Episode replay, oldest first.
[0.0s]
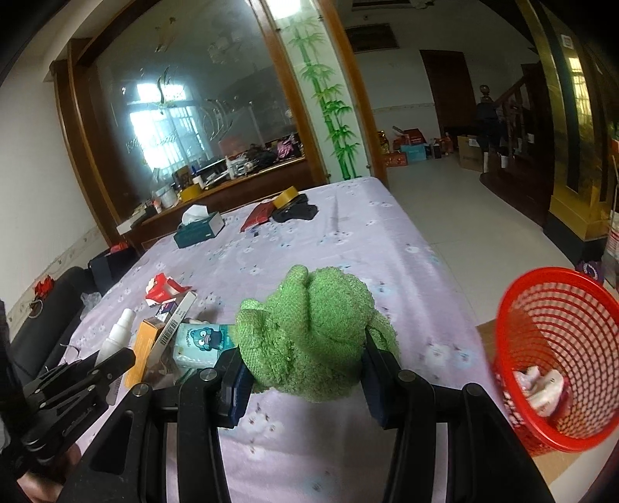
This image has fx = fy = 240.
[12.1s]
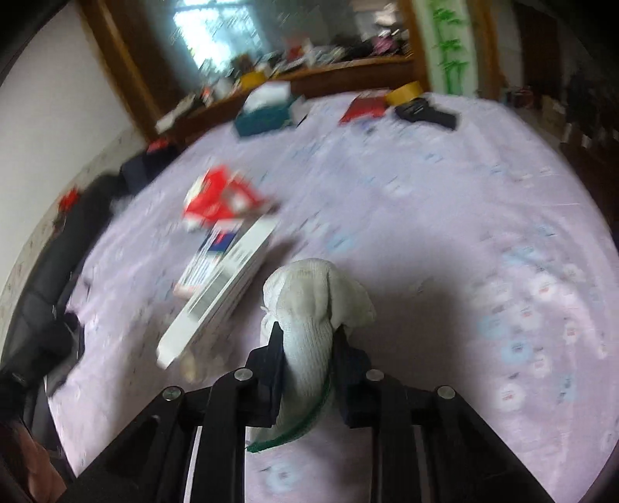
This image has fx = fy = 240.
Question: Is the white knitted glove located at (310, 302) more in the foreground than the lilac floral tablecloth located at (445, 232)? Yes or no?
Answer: yes

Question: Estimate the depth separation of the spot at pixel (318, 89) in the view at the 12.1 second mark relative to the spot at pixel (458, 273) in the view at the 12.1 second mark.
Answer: Just about 481 millimeters.

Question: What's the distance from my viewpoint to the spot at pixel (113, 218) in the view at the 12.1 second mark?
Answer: I'd say 935 millimeters.

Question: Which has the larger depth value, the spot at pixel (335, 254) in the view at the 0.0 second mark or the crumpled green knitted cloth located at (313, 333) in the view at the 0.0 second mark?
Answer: The spot at pixel (335, 254) in the view at the 0.0 second mark lies farther out.

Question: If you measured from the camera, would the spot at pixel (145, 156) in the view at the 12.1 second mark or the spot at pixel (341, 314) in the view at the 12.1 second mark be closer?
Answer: Looks like the spot at pixel (341, 314) in the view at the 12.1 second mark.

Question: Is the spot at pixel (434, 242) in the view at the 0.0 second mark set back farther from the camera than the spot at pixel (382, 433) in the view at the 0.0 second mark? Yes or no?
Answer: yes

